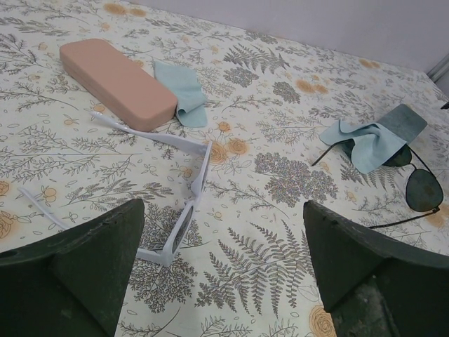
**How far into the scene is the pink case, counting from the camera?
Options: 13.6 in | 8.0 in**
13.6 in

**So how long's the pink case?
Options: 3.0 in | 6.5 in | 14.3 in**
6.5 in

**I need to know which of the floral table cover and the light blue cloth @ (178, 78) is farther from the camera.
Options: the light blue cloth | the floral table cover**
the light blue cloth

